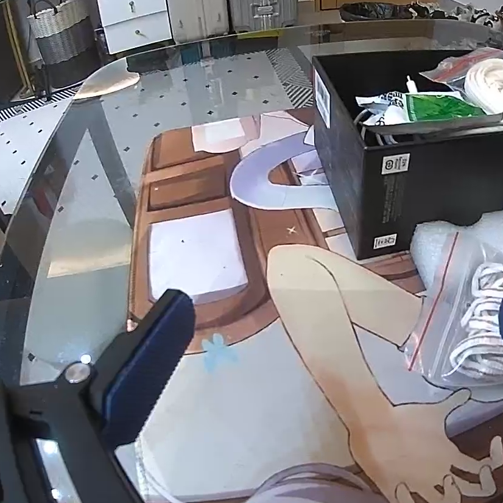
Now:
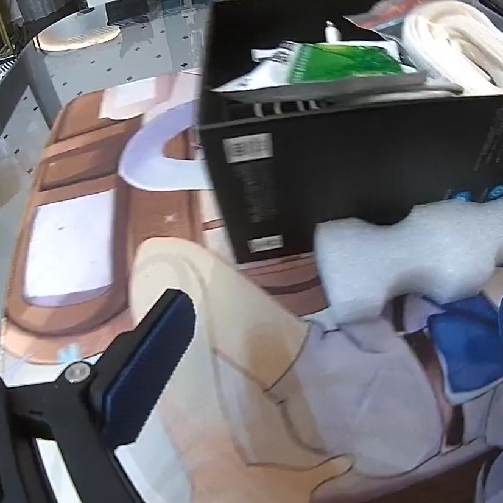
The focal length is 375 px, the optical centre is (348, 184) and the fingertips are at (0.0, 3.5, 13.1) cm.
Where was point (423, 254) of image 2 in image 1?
[493, 247]
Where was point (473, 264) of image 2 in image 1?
out of view
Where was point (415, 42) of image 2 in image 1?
[475, 91]
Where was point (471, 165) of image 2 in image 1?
out of view
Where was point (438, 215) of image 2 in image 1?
[500, 220]
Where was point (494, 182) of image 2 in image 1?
out of view
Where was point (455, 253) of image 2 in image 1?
out of view
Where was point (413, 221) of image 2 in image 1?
[483, 224]
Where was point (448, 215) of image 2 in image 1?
out of view
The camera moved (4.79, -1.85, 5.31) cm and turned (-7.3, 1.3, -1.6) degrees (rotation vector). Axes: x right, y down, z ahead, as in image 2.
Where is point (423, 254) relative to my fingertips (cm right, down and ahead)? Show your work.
Match in image 1: (493, 247)
Lens distortion: too large to triangulate
Depth ≈ 13.7 cm
Right of the camera = (x - centre x) · depth / focal length = (423 - 348) · 13.7 / 375 = 2.7 cm
Down from the camera = (y - centre y) · depth / focal length = (254 - 184) · 13.7 / 375 = 2.6 cm
Offset = (right, down, depth) - fingertips = (2.7, 2.6, 13.7) - (0.0, 3.5, 13.1) = (2.7, -0.9, 0.6) cm
Would closing now pinch that exact spot? maybe
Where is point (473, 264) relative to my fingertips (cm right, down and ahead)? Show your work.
Match in image 1: out of view, so can't triangulate
Depth ≈ 13.6 cm
Right of the camera ≈ 4.8 cm
Down from the camera ≈ 3.1 cm
Offset = (right, down, depth) - fingertips = (4.8, 3.1, 13.6) - (0.0, 3.5, 13.1) = (4.8, -0.4, 0.5) cm
Would closing now pinch that exact spot? maybe
